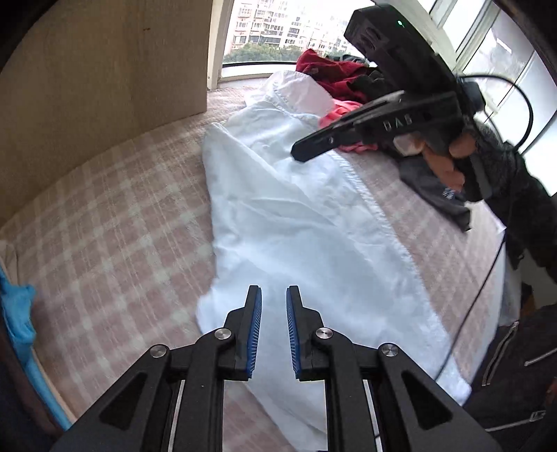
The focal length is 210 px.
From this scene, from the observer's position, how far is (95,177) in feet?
0.61

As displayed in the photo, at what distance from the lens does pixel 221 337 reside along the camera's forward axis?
73 mm

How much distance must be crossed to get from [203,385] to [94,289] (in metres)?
0.17

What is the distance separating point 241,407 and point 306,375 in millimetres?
116

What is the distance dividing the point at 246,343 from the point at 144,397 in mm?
44

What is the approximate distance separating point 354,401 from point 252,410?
0.13m

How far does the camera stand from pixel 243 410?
0.13 meters

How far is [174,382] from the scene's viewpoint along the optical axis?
6.0 centimetres

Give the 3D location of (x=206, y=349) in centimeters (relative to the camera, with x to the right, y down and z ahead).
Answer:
(-2.5, 4.1, 6.6)

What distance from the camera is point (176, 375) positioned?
0.06 meters

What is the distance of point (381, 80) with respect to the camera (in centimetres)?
31.2

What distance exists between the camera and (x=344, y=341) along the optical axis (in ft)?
0.23

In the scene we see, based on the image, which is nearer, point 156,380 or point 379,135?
point 156,380

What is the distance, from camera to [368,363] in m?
0.06

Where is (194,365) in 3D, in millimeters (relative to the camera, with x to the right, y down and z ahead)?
(-27, 43, 58)
